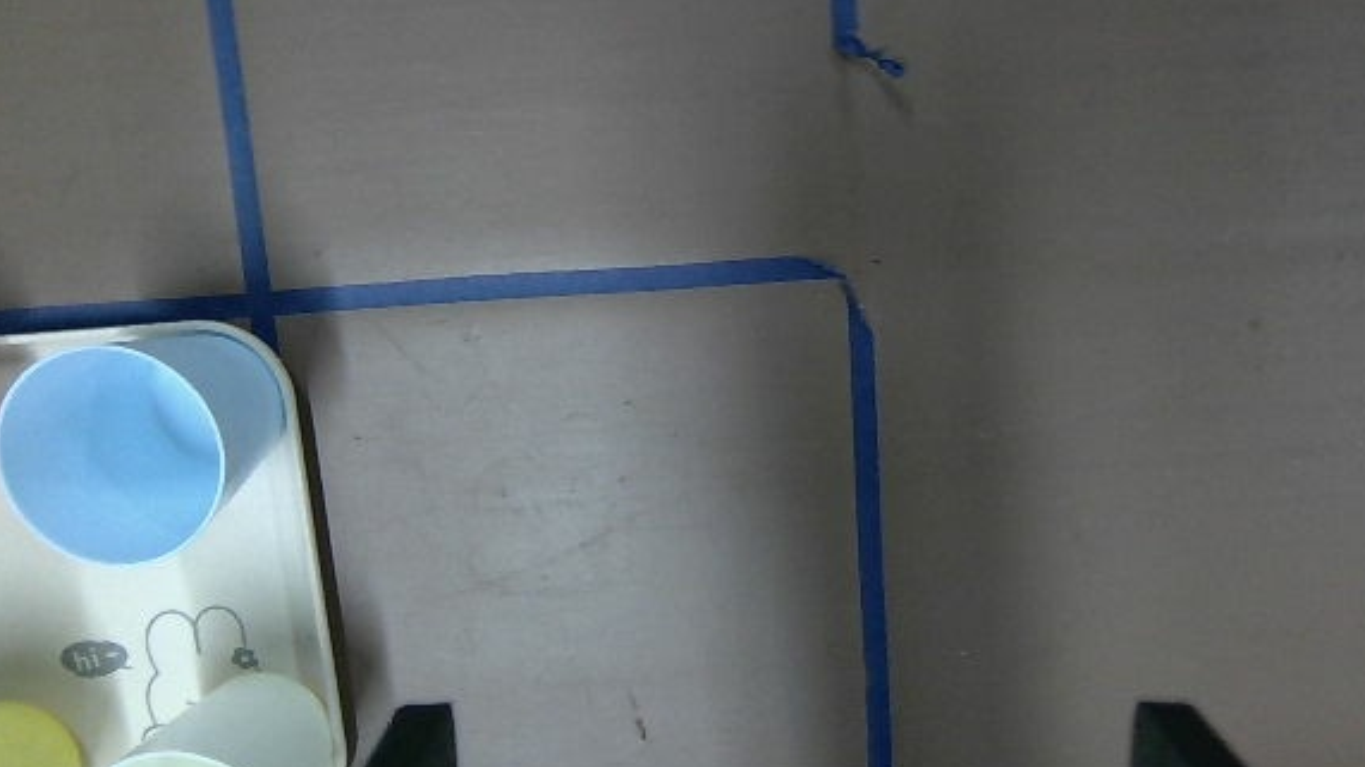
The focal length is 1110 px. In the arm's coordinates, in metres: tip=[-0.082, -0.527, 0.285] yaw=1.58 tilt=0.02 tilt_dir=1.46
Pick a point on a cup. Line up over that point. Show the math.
Cup: pixel (125, 443)
Spot straight below the gripper: (743, 386)
Offset right in the image ≈ -0.240 m
Offset up in the image ≈ -0.012 m
Image right, in the arm's axes = (cos(yaw), sin(yaw)) = (cos(1.58), sin(1.58)) = (-0.009, 1.000)
Image up, in the arm's axes = (-sin(yaw), cos(yaw)) = (-1.000, -0.009)
Move = offset right × image right + offset up × image up = -0.240 × (-0.009, 1.000) + (-0.012) × (-1.000, -0.009) = (0.014, -0.240) m
New position = tip + move = (-0.082, -0.527) + (0.014, -0.240) = (-0.068, -0.767) m
Length of the move = √(0.014² + (-0.240)²) = 0.240 m
Lined up already (within 0.02 m)? 0.240 ≥ 0.02, so no
